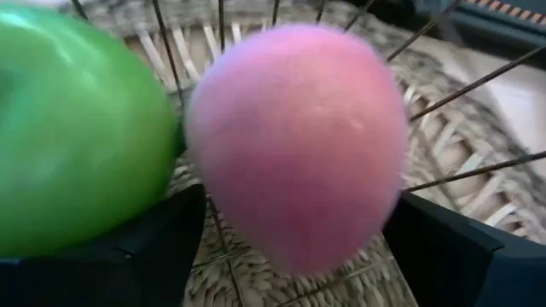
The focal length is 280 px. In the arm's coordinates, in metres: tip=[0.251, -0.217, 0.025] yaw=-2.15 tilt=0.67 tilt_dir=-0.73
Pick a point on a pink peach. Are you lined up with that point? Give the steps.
Pink peach: at (299, 140)
Going straight down, the gripper lands at: (300, 201)
Gap right in the image ≈ -0.011 m
Gap up in the image ≈ 0.007 m
Image right, in the arm's axes = (cos(yaw), sin(yaw)) = (cos(-2.15), sin(-2.15)) = (-0.547, -0.837)
Image up, in the arm's axes = (-sin(yaw), cos(yaw)) = (0.837, -0.547)
Move = gap right × image right + gap up × image up = -0.011 × (-0.547, -0.837) + 0.007 × (0.837, -0.547) = (0.012, 0.005) m
New position = tip + move = (0.251, -0.217) + (0.012, 0.005) = (0.263, -0.212) m
Distance to move = √(0.012² + 0.005²) = 0.013 m
Lined up (within 0.02 m)? 0.013 < 0.02, so yes
